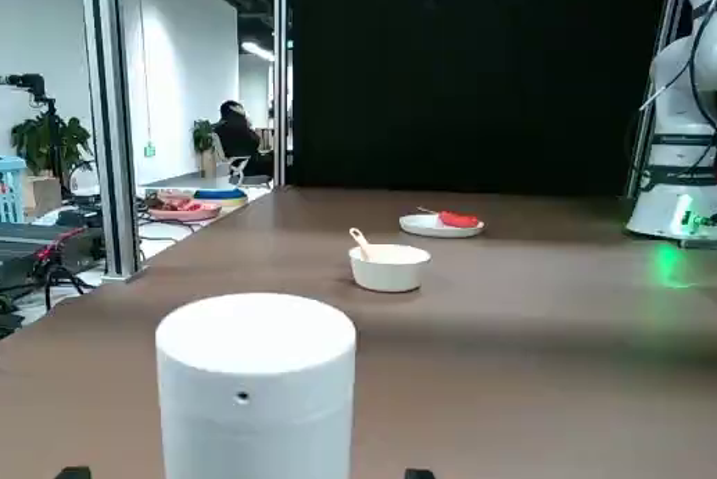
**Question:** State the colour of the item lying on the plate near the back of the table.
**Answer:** The item on the plate is red.

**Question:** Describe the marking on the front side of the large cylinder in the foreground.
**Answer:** A small dark round spot

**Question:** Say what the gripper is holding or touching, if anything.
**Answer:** Nothing that can be seen

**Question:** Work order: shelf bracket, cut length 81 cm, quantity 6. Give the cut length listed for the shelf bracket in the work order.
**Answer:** The cut length listed is 81 cm.

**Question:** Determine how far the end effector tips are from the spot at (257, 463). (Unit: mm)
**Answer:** Straight-line range from the fingertips to the spot at (257, 463): 17 mm.

